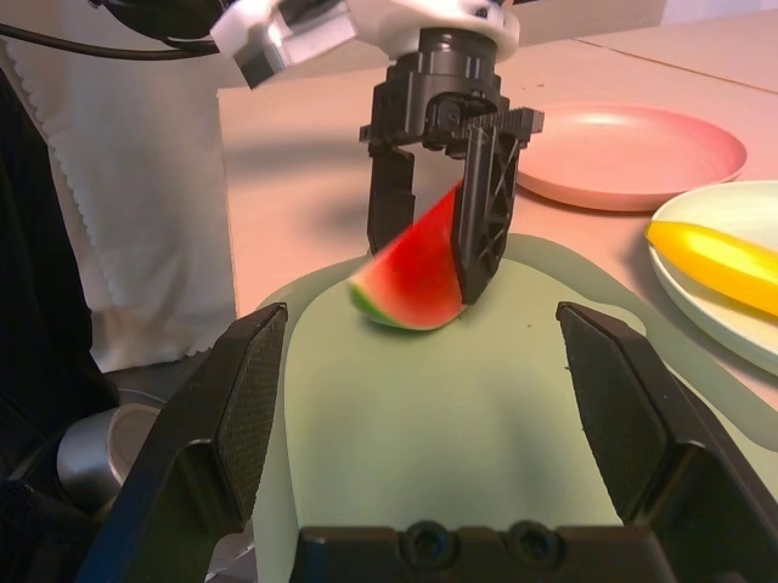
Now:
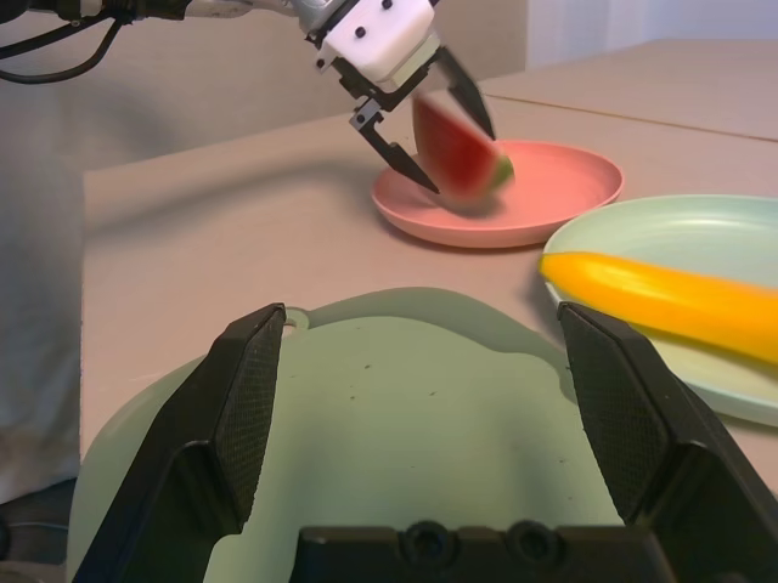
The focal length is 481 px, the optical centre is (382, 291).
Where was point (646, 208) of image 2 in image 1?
[766, 191]
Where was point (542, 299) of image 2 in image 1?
[643, 262]
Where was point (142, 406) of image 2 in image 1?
[287, 297]
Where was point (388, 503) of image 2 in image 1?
[486, 402]
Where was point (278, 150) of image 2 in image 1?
hidden
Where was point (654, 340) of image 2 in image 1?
[745, 315]
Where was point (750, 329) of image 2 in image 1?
out of view
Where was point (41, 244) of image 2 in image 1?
[165, 151]
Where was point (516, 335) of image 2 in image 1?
[612, 290]
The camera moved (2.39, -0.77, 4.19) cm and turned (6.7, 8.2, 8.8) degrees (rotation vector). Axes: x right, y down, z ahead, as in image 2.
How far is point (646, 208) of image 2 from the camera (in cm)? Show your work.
Same point in image 1: (766, 191)
Lens distortion: small
Without the rotation = (766, 191) rotated by (-6.7, -8.2, -8.8) degrees = (645, 209)
Shift in x = 645 - 646 = -1 px, too small to triangulate
Depth by eye ≈ 32.1 cm
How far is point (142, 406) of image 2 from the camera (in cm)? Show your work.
Same point in image 1: (287, 297)
Lens distortion: small
Without the rotation = (287, 297) rotated by (-6.7, -8.2, -8.8) degrees = (218, 376)
Shift in x = 218 - 142 = 76 px
Pixels from centre = 218 - 382 = -164 px
Depth = (focal length × move right - pixels from centre × move ahead) / shift = (481 × 2.39 - (-164) × 4.19) / 76 = (1149.59 - (-687.16)) / 76 = 1836.75 / 76 = 24.2 cm
